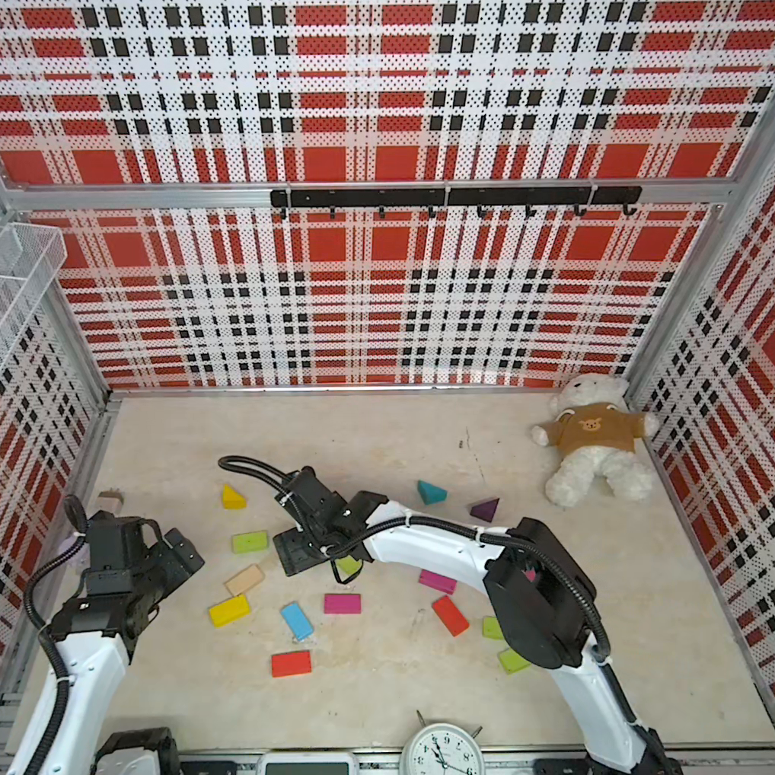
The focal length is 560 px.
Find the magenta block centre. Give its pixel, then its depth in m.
(333, 604), 0.919 m
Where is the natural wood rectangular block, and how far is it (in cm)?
(245, 580), 94.7 cm
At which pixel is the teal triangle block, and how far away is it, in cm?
(432, 494), 104.7 cm
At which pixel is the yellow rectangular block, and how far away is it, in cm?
(229, 610), 91.4 cm
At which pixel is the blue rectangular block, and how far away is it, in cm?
(299, 623), 90.3 cm
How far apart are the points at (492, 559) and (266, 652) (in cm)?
46.8
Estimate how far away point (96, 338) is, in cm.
116.5
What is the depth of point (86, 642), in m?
0.542
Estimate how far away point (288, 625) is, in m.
0.905
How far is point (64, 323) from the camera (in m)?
1.090
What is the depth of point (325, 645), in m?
0.881
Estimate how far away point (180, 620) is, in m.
0.904
